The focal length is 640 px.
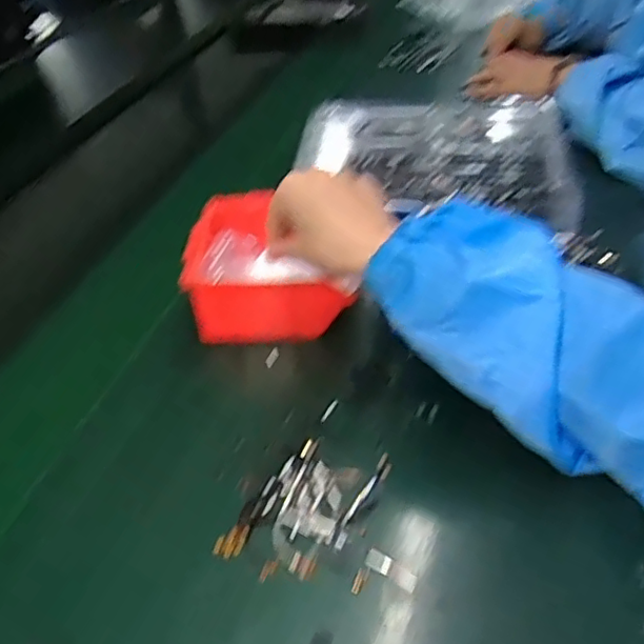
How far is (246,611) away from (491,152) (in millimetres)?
478

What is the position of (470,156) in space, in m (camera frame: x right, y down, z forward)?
(0.147, -0.164, 0.634)

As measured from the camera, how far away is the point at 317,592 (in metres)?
0.361

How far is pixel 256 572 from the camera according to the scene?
37.2 cm

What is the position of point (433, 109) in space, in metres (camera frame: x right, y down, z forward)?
(0.125, -0.239, 0.723)

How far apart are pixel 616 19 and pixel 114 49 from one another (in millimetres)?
1143

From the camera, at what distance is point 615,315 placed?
1.200 ft

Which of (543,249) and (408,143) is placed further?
(408,143)

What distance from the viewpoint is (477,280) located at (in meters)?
0.372

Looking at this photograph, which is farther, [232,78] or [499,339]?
[232,78]

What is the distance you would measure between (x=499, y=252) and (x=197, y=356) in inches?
10.17

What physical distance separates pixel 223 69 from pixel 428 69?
79.9 cm

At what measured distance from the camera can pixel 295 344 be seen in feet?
1.682

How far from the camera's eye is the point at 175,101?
65.60 inches

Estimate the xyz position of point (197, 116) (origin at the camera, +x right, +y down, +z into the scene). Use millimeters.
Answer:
(-329, -543, 1694)

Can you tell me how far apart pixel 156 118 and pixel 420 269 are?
4.866 ft

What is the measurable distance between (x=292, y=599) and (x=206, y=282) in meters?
0.243

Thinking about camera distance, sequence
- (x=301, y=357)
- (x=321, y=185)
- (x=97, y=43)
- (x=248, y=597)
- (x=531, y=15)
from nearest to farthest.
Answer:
(x=248, y=597) < (x=321, y=185) < (x=301, y=357) < (x=531, y=15) < (x=97, y=43)

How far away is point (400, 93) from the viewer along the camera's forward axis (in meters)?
0.939

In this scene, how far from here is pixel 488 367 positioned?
0.378 metres

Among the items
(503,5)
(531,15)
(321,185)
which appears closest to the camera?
(321,185)

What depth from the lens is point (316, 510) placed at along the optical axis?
0.397 m
